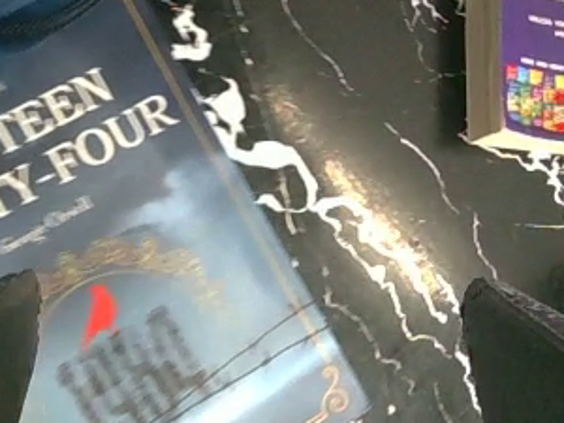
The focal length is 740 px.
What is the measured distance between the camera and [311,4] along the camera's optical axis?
1.079ft

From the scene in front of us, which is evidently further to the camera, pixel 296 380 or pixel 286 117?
pixel 286 117

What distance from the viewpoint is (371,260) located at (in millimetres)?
327

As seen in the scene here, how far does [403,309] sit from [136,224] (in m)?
0.130

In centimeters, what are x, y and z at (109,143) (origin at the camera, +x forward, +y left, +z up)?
(26.7, 6.3, 2.5)

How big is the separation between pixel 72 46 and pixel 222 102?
7.0 cm

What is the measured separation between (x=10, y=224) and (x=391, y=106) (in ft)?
0.578

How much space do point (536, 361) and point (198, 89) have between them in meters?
0.220

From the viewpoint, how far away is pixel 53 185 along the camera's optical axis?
261mm

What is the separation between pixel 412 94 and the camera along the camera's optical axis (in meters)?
0.343

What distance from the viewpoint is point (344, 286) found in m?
0.321

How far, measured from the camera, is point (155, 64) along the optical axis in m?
0.271

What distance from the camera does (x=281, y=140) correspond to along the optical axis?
0.317 m

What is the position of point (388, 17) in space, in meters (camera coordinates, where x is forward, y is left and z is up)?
(0.342, -0.049, 0.090)

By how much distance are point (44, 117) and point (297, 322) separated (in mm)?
122

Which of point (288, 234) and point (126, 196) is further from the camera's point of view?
point (288, 234)

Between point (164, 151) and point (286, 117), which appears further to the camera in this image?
point (286, 117)

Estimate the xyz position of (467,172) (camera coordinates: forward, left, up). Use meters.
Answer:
(0.349, -0.087, 0.019)

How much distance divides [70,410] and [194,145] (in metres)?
0.105

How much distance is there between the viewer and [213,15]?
1.022 ft

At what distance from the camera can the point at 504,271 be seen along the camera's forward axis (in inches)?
13.83
